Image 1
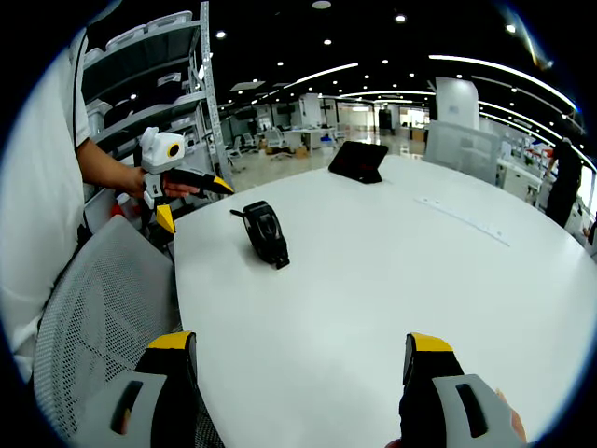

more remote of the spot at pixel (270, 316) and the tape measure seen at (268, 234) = the tape measure seen at (268, 234)
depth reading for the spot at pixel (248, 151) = 5132 mm
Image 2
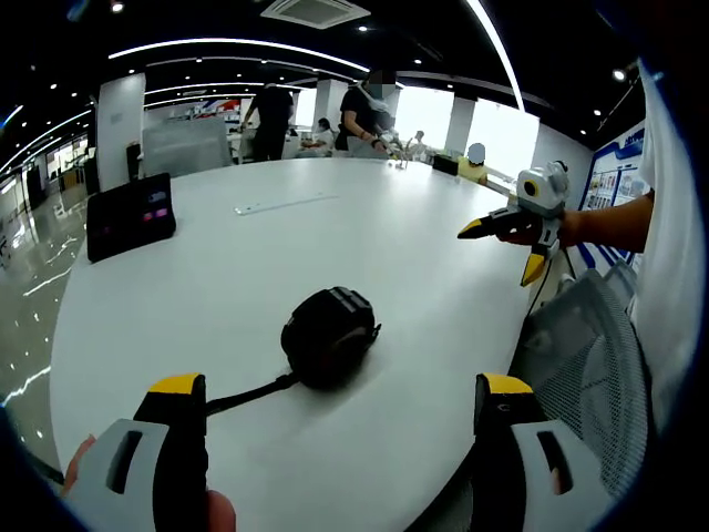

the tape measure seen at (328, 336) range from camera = 176 mm
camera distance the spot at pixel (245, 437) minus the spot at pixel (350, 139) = -1388 mm
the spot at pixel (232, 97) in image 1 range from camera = 4419 mm
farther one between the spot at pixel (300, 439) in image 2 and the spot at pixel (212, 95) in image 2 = the spot at pixel (212, 95) in image 2
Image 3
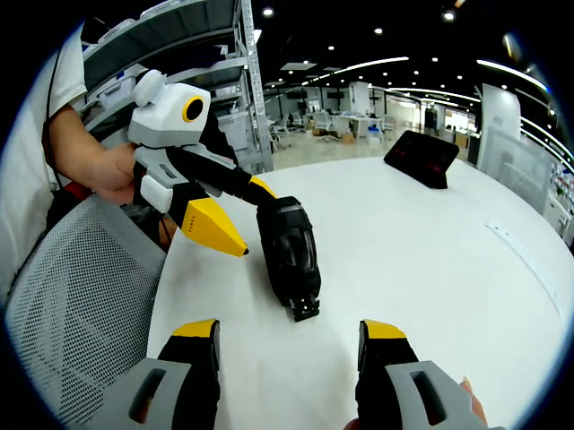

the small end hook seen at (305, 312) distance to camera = 162 mm
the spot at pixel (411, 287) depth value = 170 mm
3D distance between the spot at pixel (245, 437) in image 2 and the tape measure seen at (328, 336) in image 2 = 124 mm
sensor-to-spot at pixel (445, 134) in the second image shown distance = 4614 mm
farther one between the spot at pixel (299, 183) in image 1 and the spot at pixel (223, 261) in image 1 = the spot at pixel (299, 183) in image 1
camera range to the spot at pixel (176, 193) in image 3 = 113 mm
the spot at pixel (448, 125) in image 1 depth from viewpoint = 744 mm
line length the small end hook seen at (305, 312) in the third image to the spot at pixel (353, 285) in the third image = 63 mm
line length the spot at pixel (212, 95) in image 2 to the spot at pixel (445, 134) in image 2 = 6289 mm
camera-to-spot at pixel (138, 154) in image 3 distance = 112 mm
